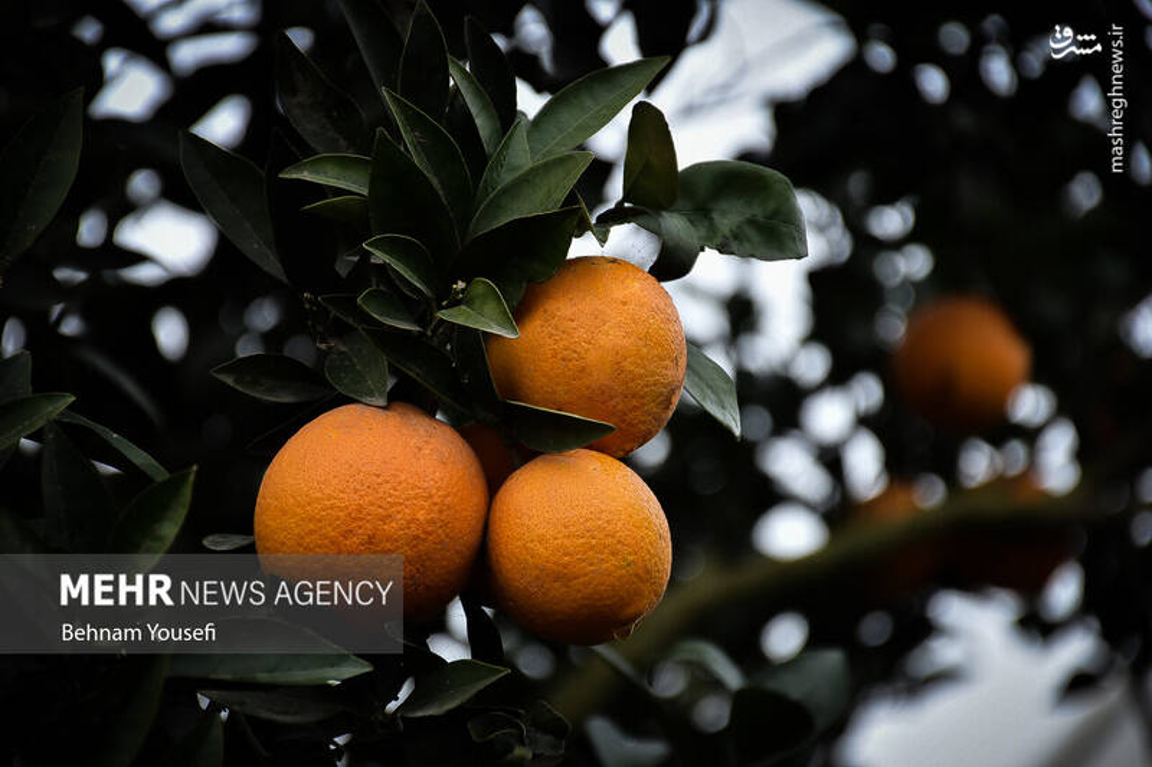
What is the distance between the camera and the orange on branch at (596, 350)? Measure in m. Reply in plain English.
Answer: As far as I can tell, the orange on branch at (596, 350) is 0.605 meters from the camera.
What is the distance between the camera and the green leaf at (271, 666)? Measure in m. Reply in plain English.
Answer: As far as I can tell, the green leaf at (271, 666) is 0.577 meters from the camera.
What is the distance between the camera and the orange fruit at (379, 498)? Measure in m. Reply in plain English.
Answer: As far as I can tell, the orange fruit at (379, 498) is 0.584 meters from the camera.
What is the distance between the camera and the spot at (360, 531)? Measure in m. Reply in plain English.
Answer: As far as I can tell, the spot at (360, 531) is 0.582 meters from the camera.
What is the distance between the camera and the spot at (632, 550)? Measure in m. Reply in plain English.
Answer: As far as I can tell, the spot at (632, 550) is 0.594 meters from the camera.
What is the distance between the camera and the spot at (88, 541)? Measure in m. Reply in plain English.
Answer: As far as I can tell, the spot at (88, 541) is 0.598 meters from the camera.
Work out how far the orange on branch at (596, 350) is from the green leaf at (271, 666). Measure in m. Reply in plain English.
Answer: The distance separating the orange on branch at (596, 350) and the green leaf at (271, 666) is roughly 0.161 meters.
Distance of the spot at (331, 435) from the lens? Measure in m. Reply in plain English.
Answer: The camera's distance to the spot at (331, 435) comes out to 0.593 meters.
